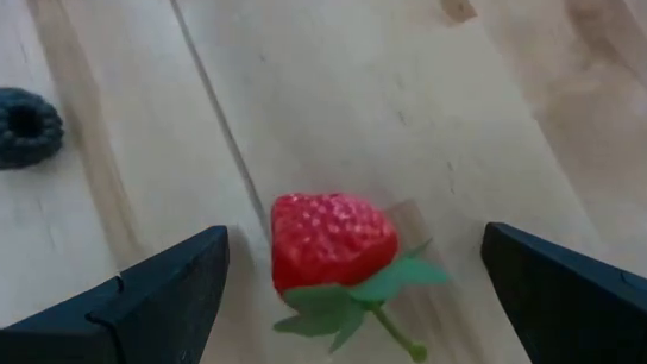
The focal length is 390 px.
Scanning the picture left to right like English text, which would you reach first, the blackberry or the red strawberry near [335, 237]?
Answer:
the blackberry
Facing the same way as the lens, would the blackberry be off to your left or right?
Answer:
left
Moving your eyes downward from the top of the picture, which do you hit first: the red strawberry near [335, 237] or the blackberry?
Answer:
the blackberry
